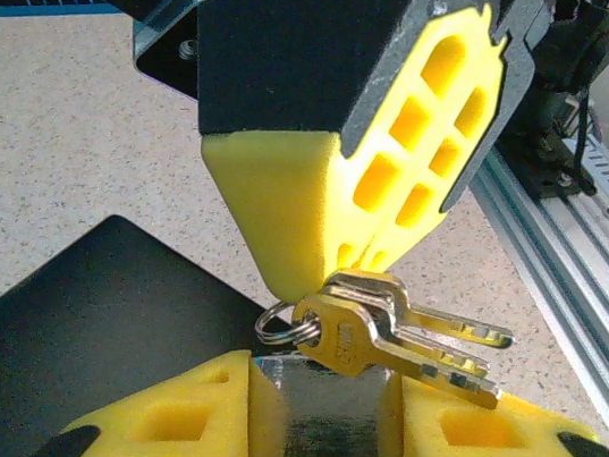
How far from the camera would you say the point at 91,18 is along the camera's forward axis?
54.5 cm

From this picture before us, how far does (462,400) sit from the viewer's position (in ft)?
0.232

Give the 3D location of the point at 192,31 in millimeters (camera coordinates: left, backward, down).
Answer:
(35, -138, -62)

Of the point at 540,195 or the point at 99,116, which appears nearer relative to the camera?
the point at 540,195

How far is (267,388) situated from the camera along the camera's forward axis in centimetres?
8.4

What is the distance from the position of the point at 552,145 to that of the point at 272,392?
1.471 feet

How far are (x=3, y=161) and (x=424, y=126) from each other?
0.428m

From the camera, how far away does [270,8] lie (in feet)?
0.257

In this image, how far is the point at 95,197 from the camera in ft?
1.233

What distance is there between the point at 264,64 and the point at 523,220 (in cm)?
38.6

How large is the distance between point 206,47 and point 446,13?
0.047m

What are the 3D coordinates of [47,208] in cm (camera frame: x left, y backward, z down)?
(21.1, -36.6, -1.7)

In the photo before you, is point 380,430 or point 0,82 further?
point 0,82

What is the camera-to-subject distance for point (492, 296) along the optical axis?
0.340 meters

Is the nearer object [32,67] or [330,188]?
[330,188]

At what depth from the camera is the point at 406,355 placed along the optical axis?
0.239 feet

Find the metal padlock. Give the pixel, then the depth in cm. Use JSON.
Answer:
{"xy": [331, 441], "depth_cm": 8.1}

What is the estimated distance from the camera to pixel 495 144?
0.449 m
